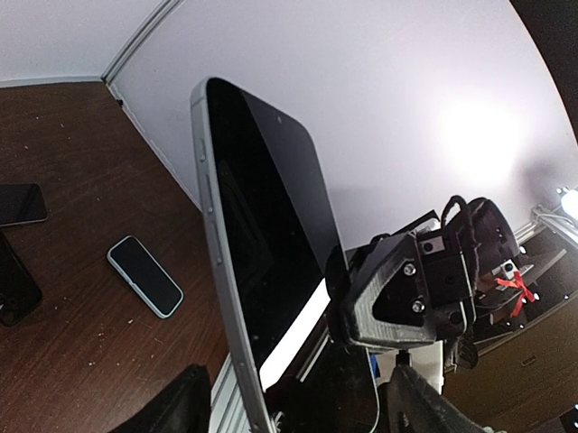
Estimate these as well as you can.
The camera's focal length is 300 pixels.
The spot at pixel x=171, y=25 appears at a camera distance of 62 cm.
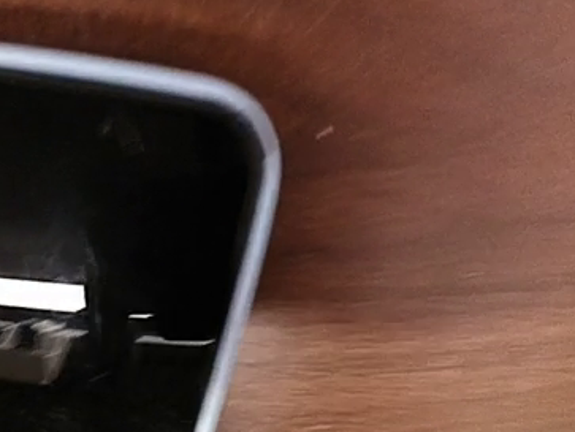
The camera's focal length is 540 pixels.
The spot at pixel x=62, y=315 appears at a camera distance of 10 cm.
